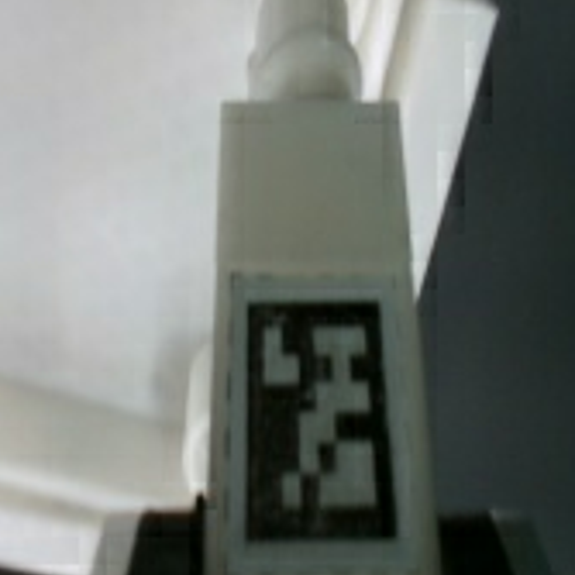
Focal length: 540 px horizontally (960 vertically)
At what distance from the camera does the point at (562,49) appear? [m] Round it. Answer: Approx. 0.19 metres
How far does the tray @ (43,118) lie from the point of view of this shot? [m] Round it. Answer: Approx. 0.19 metres
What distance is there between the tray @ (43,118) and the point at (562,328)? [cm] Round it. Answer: Approx. 21 centimetres
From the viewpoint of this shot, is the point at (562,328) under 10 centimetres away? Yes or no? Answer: No
